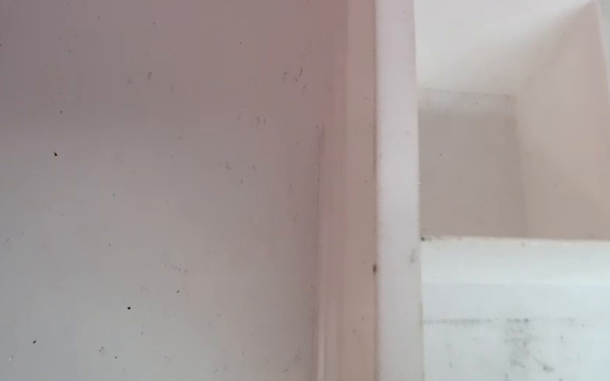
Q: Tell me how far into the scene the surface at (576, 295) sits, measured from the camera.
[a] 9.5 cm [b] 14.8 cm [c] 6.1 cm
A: [b]
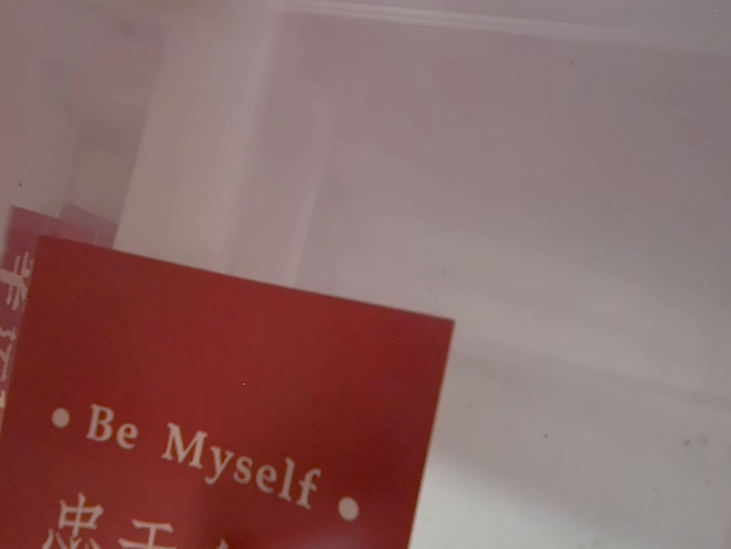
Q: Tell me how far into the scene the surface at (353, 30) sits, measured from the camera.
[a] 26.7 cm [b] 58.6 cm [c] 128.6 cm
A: [a]
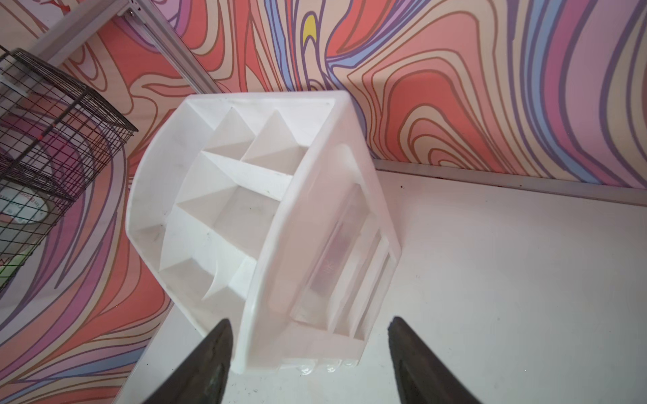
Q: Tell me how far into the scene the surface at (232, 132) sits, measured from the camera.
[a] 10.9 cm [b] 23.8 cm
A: [b]
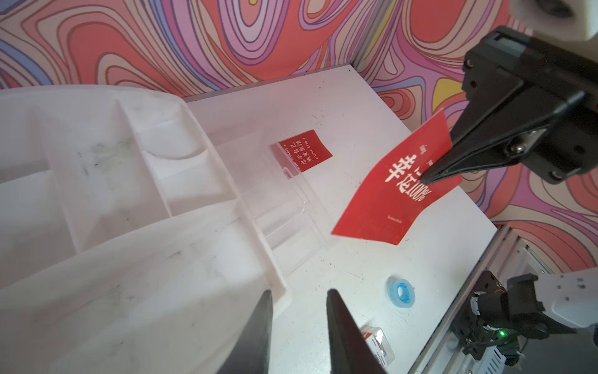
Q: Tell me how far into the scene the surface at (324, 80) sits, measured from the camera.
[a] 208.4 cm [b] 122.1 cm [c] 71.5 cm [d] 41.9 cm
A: [c]
